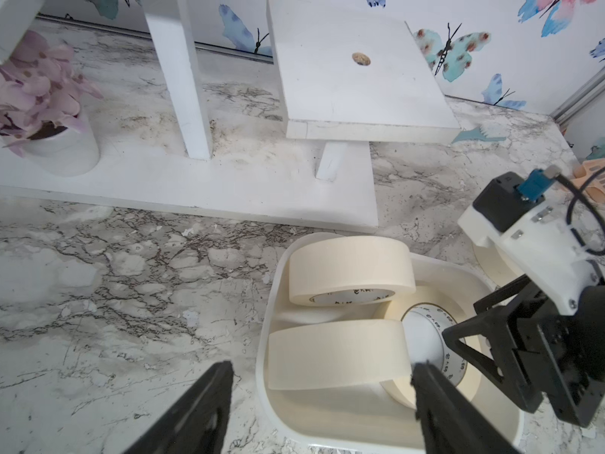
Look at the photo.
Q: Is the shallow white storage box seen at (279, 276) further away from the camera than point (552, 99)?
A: no
